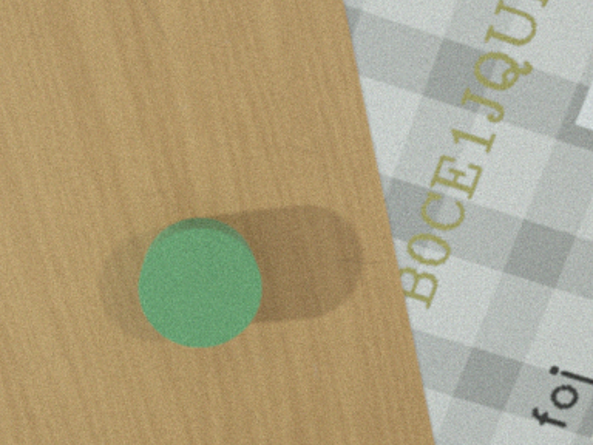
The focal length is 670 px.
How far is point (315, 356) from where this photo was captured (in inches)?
11.23

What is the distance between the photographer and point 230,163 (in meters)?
0.265

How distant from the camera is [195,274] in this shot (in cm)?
24.8

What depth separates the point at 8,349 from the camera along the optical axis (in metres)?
0.265
